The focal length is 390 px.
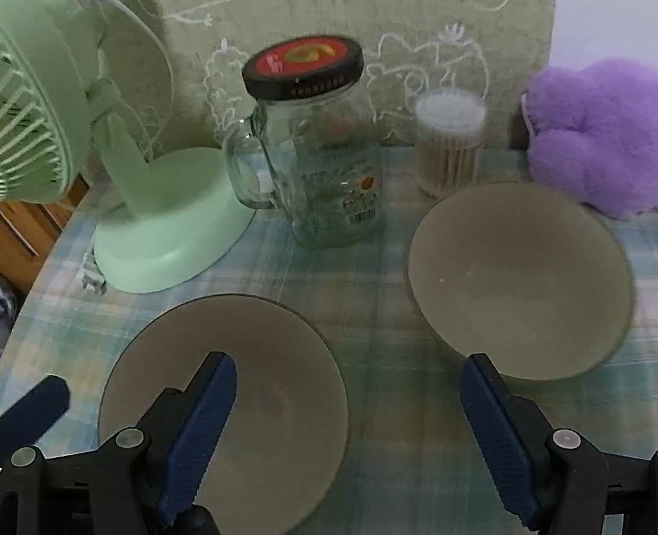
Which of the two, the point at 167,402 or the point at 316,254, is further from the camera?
the point at 316,254

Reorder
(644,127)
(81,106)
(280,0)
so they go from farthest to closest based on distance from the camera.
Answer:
1. (280,0)
2. (644,127)
3. (81,106)

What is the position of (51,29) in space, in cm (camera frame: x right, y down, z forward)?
(-12.7, -10.5, 11.9)

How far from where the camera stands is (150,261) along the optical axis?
0.296 m

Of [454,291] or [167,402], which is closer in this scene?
[167,402]

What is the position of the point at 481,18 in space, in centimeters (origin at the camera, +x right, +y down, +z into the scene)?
(12.0, -19.8, 24.9)

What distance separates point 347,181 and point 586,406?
0.205 m

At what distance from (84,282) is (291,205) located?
207 millimetres

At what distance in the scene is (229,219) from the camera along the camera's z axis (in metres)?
0.313

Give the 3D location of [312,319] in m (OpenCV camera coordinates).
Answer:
(-0.011, 0.034, 0.260)

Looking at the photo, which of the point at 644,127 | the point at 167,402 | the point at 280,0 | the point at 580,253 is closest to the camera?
the point at 167,402

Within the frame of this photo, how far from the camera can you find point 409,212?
0.994 feet

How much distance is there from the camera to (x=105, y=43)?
293 millimetres

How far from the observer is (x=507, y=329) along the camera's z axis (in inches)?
8.20

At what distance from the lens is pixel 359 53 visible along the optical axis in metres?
0.195

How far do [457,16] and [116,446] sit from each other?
0.335 m

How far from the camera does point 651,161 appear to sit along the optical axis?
0.714 feet

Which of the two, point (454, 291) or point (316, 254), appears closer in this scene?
point (454, 291)

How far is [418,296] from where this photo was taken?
0.592 ft

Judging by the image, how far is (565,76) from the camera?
0.243 m

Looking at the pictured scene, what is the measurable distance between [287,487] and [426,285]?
115 millimetres

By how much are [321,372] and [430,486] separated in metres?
0.094

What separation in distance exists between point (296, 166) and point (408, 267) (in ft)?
0.302
